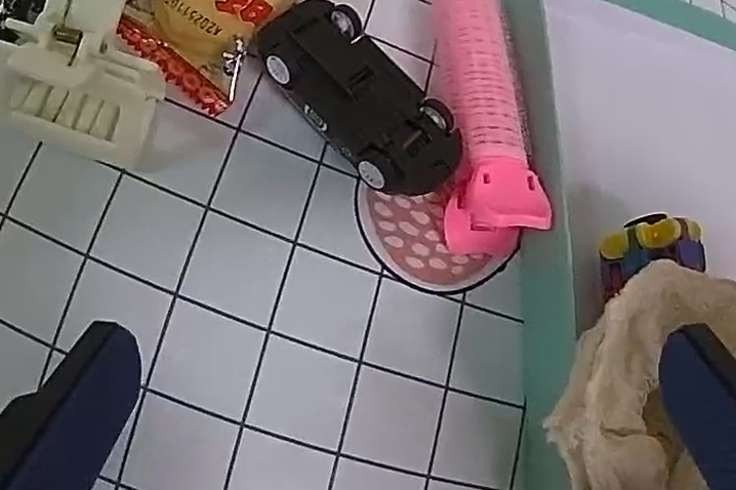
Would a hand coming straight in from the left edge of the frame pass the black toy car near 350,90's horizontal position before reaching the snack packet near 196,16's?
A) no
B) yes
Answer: A
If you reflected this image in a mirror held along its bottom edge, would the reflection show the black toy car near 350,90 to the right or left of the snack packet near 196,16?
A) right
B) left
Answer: A
